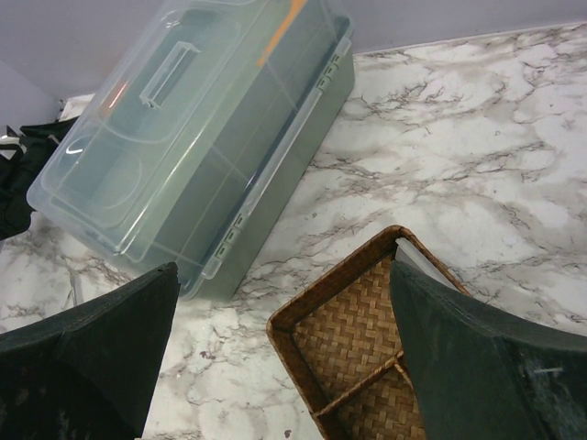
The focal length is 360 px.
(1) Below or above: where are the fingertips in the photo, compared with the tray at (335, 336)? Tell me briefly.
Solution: The fingertips appear above the tray at (335, 336) in the photo.
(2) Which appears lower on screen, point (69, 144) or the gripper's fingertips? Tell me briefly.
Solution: The gripper's fingertips are lower in the photo.
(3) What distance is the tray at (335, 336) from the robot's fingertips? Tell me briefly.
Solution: Approximately 319 millimetres.
